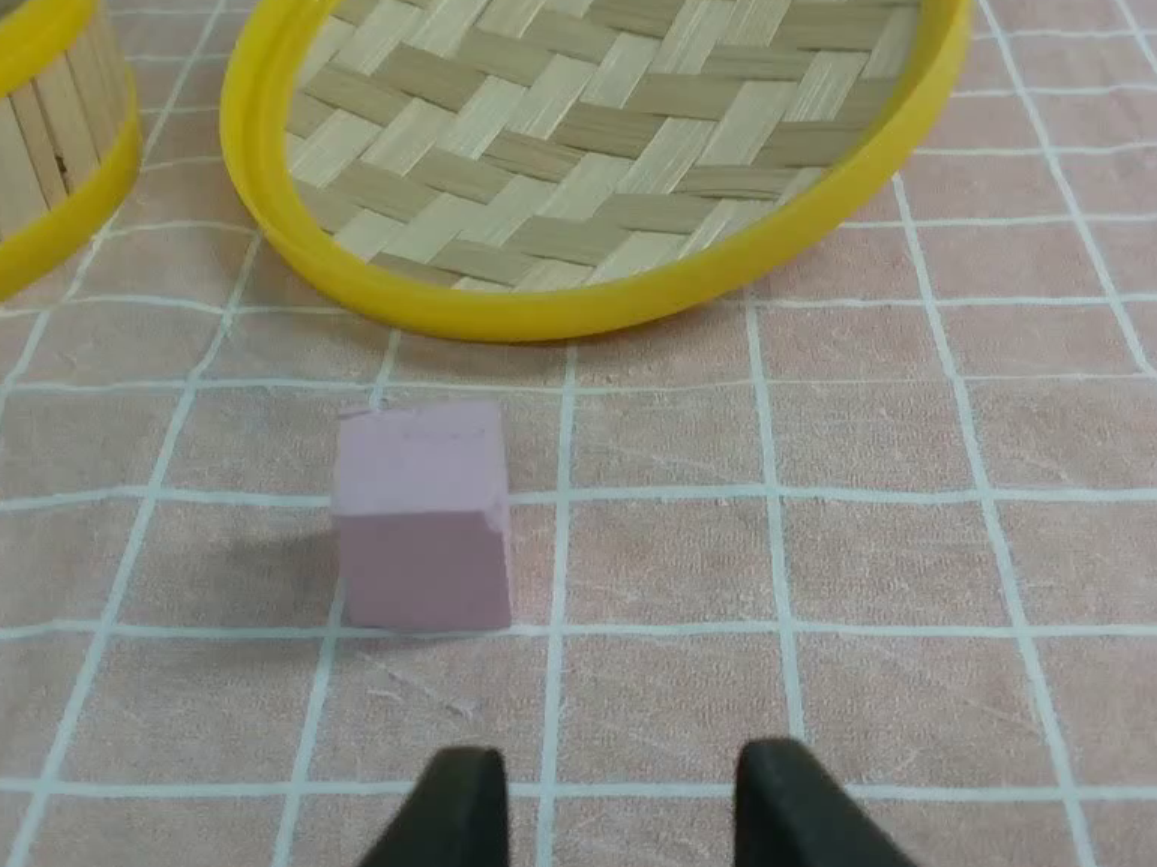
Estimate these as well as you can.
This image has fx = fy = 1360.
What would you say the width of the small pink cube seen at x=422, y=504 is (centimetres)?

3.4 cm

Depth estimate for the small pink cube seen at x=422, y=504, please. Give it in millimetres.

271 mm

